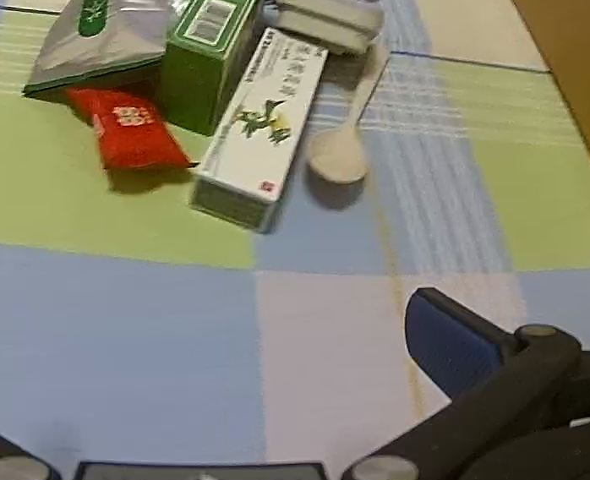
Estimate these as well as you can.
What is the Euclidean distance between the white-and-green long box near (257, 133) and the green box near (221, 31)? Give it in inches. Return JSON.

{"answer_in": 2.1}

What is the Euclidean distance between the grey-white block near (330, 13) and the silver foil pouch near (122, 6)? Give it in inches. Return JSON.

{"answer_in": 4.6}

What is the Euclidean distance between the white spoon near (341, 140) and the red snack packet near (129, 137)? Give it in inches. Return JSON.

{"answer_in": 4.5}

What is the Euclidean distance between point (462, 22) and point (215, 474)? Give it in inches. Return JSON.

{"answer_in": 18.2}

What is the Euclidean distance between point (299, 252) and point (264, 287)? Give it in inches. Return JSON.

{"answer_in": 1.1}

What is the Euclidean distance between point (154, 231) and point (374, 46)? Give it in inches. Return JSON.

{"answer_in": 8.3}

